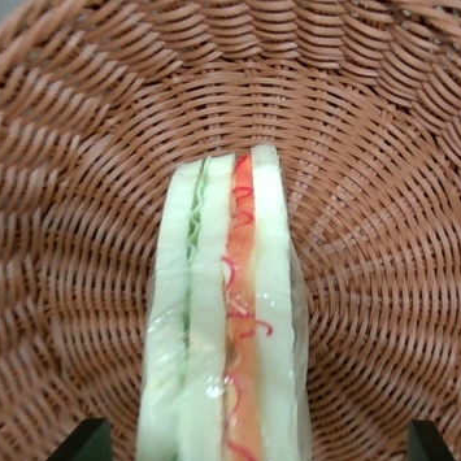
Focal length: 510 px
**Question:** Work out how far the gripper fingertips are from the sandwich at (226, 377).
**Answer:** Measured from the fingertips, the sandwich at (226, 377) is 2.4 centimeters away.

